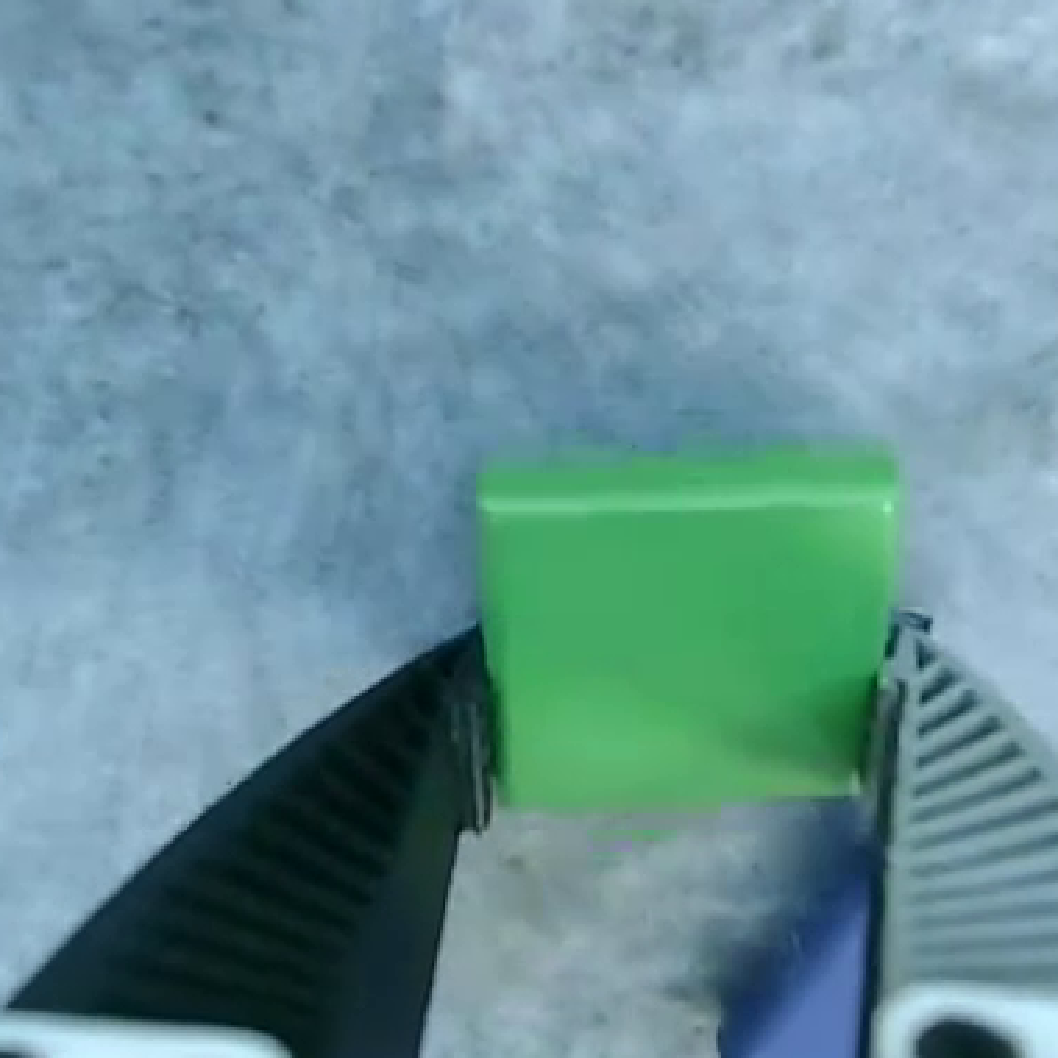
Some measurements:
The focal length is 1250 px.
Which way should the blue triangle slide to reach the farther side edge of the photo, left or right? left
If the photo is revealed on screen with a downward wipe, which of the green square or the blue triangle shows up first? the green square
